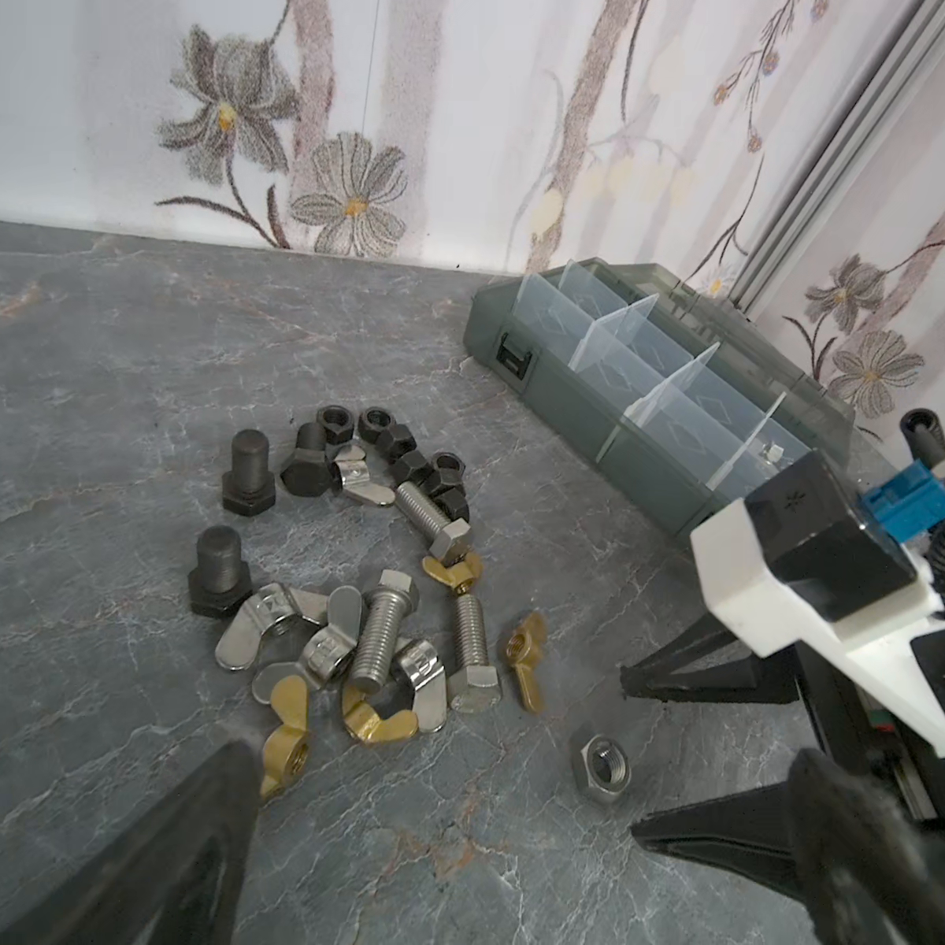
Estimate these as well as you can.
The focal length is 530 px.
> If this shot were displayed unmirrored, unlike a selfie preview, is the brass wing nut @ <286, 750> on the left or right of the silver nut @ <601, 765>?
Left
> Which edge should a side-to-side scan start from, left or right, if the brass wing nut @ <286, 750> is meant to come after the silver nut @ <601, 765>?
Right
